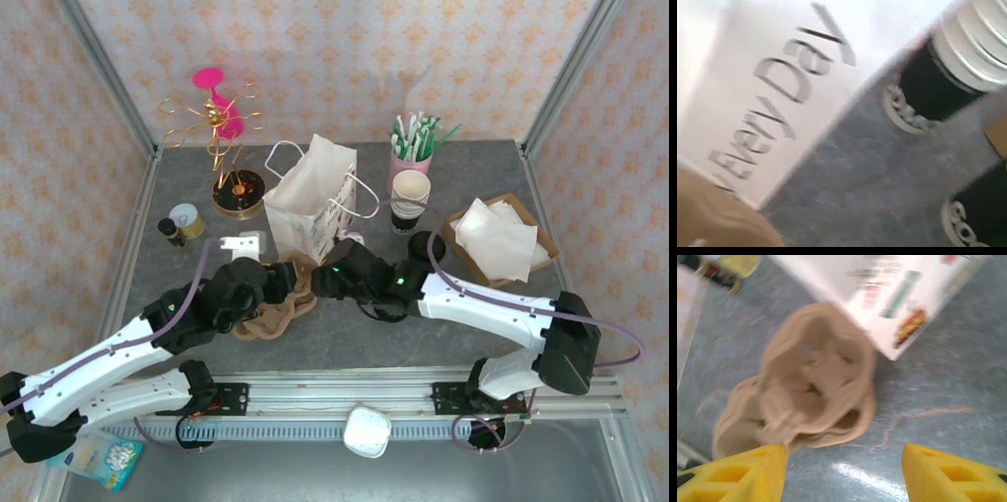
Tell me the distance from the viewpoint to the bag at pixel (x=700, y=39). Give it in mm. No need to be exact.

174 millimetres

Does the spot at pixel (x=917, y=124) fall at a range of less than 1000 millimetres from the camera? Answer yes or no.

yes

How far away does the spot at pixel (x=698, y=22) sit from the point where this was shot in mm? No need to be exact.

168 millimetres

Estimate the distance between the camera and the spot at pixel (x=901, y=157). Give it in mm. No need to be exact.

479 millimetres

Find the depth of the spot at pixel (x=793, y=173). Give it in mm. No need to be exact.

403 millimetres

